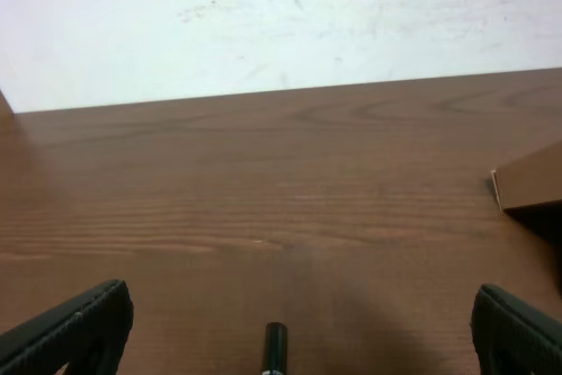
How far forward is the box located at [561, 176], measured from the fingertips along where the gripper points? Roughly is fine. 15 cm
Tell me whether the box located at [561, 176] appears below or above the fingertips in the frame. above
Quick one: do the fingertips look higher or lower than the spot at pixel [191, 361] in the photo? higher
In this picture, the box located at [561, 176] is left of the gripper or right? right
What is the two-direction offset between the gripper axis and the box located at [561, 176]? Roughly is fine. 18 cm to the right, then 4 cm down
